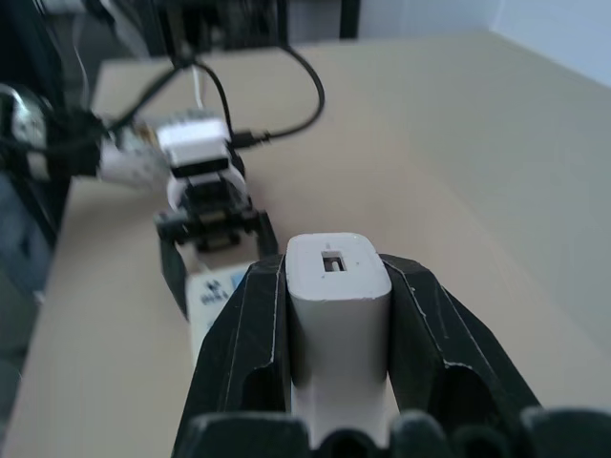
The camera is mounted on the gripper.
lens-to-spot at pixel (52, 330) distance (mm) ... 286
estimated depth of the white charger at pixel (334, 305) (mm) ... 72
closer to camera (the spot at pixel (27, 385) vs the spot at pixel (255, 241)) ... spot at pixel (27, 385)
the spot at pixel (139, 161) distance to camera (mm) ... 336
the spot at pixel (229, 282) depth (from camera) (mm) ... 261
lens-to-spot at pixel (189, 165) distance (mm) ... 268
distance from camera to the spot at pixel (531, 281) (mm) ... 329
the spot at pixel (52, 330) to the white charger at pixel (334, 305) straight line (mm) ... 298
